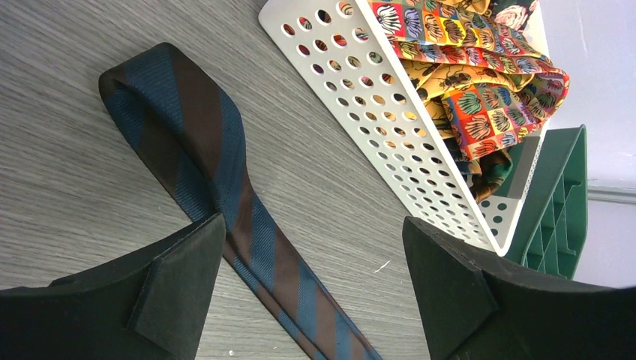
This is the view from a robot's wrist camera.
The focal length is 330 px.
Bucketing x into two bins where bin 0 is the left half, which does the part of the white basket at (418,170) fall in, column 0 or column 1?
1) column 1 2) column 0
1

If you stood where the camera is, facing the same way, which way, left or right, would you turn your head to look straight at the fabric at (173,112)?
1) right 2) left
2

